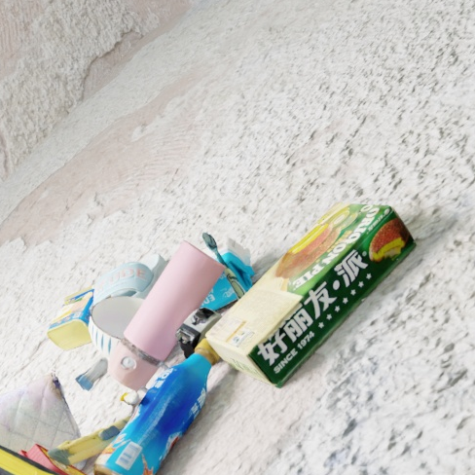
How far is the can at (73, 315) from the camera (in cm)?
149.7
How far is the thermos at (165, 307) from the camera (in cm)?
115.0
